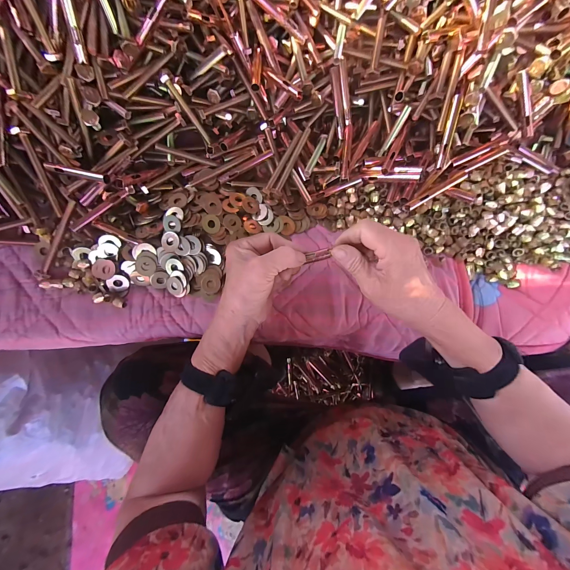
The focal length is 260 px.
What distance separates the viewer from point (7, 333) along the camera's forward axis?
1.038 feet

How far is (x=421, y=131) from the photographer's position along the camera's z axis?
1.261ft

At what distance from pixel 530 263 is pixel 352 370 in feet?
1.526

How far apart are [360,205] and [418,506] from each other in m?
0.343

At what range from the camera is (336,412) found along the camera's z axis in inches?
16.01

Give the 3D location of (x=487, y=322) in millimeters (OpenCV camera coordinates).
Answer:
(279, 52, 360)

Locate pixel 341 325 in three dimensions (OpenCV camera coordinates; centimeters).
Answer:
(7.6, 5.5, 35.1)

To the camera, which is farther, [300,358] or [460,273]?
[300,358]

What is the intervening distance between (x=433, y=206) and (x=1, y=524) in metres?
1.384

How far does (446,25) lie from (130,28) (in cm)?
37.8

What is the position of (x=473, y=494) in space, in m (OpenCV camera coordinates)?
(0.167, 0.185, 0.231)

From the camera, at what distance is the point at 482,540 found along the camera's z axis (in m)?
0.196

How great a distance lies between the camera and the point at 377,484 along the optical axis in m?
0.267

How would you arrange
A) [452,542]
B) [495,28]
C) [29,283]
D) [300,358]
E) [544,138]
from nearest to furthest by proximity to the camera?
[452,542] < [495,28] < [29,283] < [544,138] < [300,358]

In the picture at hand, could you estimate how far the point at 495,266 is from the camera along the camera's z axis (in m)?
0.371

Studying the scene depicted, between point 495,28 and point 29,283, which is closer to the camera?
point 495,28

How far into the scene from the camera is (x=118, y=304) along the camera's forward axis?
0.327m

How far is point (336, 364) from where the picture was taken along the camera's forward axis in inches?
29.89

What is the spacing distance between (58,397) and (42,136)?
0.464 m

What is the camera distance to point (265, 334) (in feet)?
1.140

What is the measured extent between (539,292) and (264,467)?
0.446 meters

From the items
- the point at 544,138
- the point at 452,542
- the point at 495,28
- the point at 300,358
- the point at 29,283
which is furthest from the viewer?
the point at 300,358
